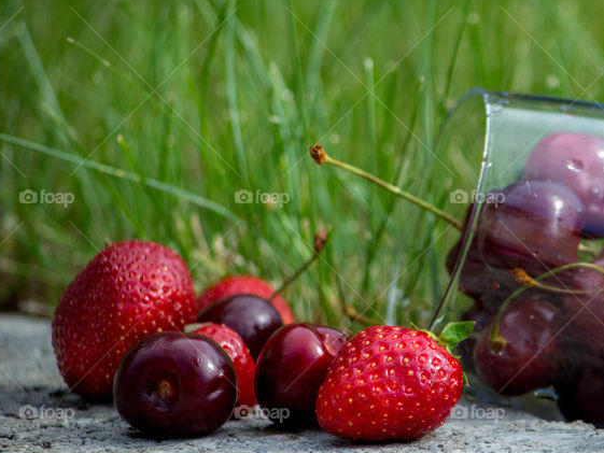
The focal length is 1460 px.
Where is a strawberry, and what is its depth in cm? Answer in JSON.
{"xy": [117, 311], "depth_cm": 29.0}
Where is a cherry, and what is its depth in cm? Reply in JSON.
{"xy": [176, 385], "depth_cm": 26.9}
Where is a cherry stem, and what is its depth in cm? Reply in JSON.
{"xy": [538, 285], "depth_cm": 28.7}
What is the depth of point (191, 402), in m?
0.270
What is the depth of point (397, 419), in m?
0.266
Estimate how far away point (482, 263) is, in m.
0.293
